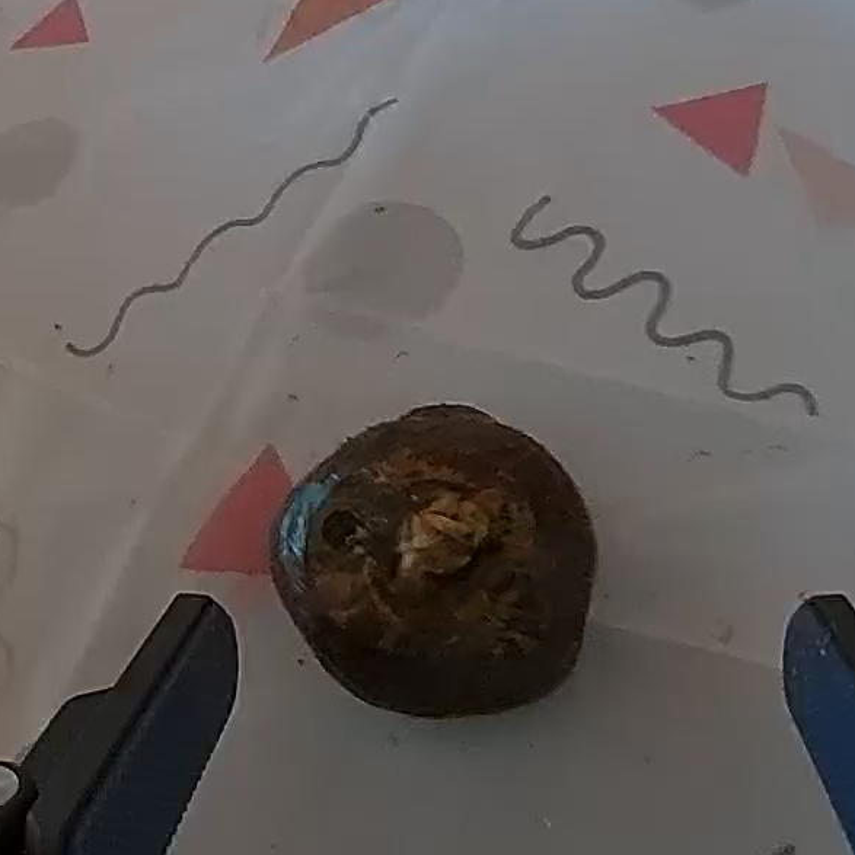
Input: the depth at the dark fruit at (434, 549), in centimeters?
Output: 11.8
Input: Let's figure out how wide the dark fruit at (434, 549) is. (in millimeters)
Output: 44
